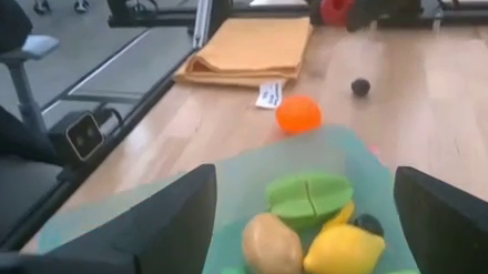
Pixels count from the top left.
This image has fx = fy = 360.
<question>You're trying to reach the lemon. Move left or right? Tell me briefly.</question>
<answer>right</answer>
